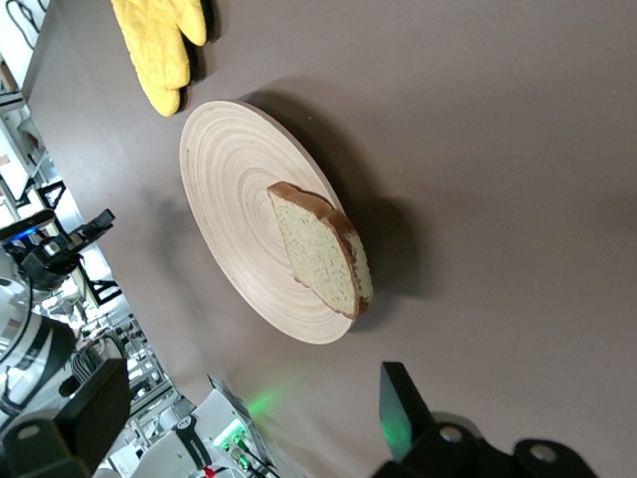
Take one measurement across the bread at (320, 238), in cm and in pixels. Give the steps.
True size ≈ 11.8 cm
Endpoints: (306, 191), (345, 316)
Apparent size = √((345 − 306)² + (316 − 191)²) = 131 px
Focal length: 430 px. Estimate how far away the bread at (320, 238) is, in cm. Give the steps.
Depth = focal length × true size / apparent size = 430 × 11.8 / 131 = 38.7 cm
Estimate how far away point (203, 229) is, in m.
0.597
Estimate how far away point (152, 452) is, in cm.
96.1
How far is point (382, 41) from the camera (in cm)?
30.4
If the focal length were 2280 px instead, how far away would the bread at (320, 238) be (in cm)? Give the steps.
Depth = focal length × true size / apparent size = 2280 × 11.8 / 131 = 205.4 cm
